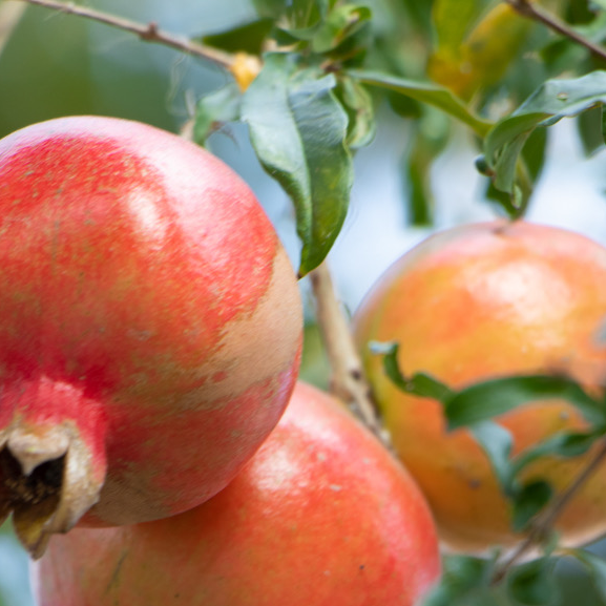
The green leaf located at (x=303, y=148) is at a depth of 41.0 cm.
The orange pomegranate located at (x=514, y=334) sits 48.6 cm from the camera.
The point at (x=14, y=213) lies at roughly 39.0 cm from the camera.
Looking through the camera, the point at (x=154, y=277) is about 38.5 cm away.
The orange pomegranate located at (x=514, y=334) and the green leaf located at (x=303, y=148) are 9.9 cm apart.
The camera sees the point at (x=368, y=478) at a depth of 43.9 cm.
From where the picture was taken, the point at (x=359, y=497) is about 43.3 cm away.
The Euclidean distance from the point at (x=368, y=478) to the point at (x=154, y=277) measures 8.0 cm.
